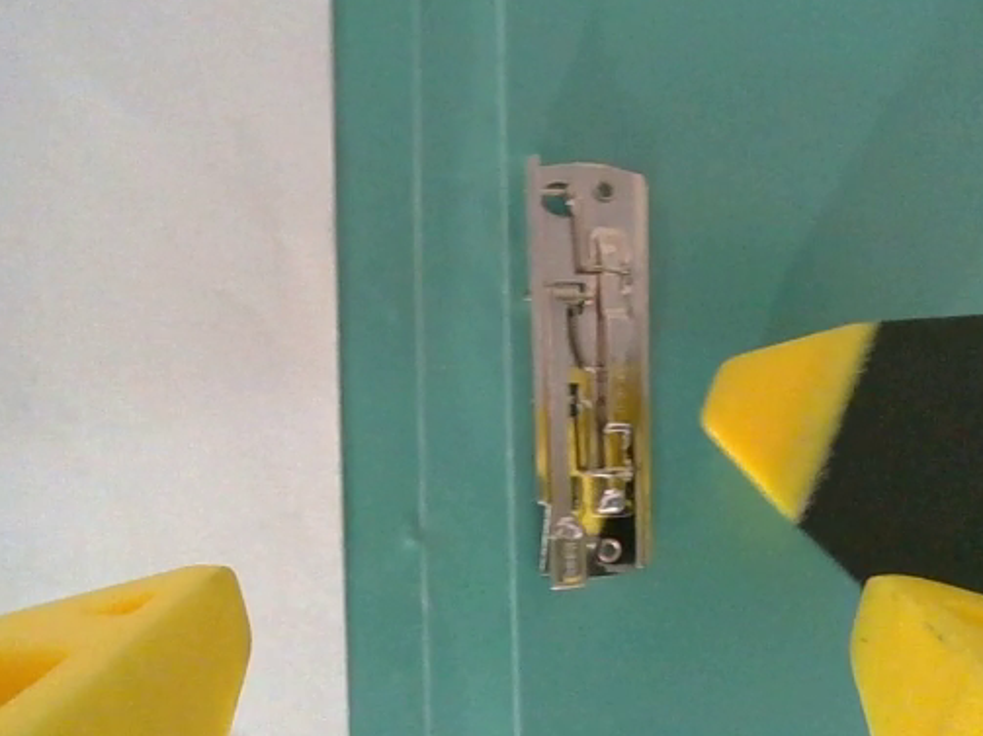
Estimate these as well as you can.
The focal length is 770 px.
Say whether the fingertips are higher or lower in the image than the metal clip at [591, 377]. Lower
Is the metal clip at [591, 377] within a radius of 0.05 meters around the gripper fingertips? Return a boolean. False
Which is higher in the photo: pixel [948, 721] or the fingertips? The fingertips
